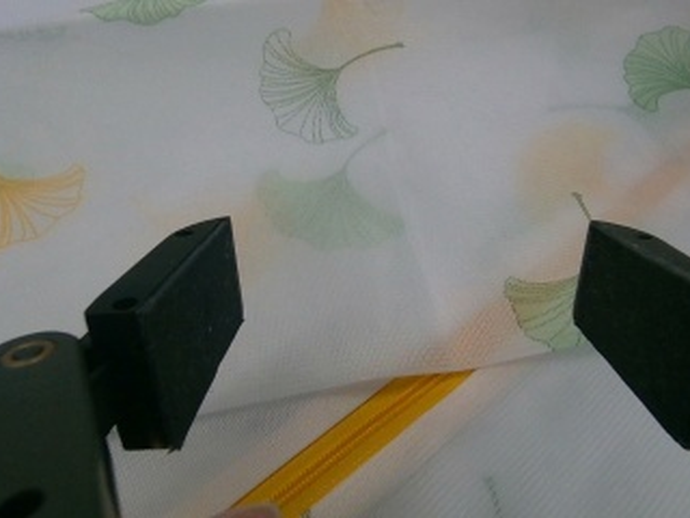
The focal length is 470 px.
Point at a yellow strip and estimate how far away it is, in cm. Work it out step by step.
Pixel: (363, 439)
Opposite edges: (339, 422), (367, 458)
Apparent size = √((367 - 339)² + (458 - 422)²) = 46 px
Real size ≈ 1.2 cm
Depth = focal length × real size / apparent size = 470 × 1.2 / 46 = 12.3 cm
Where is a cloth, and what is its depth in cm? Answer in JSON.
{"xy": [374, 130], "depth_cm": 18.6}
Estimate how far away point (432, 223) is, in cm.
16.1
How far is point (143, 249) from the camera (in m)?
0.156
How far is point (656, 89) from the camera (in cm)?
19.9
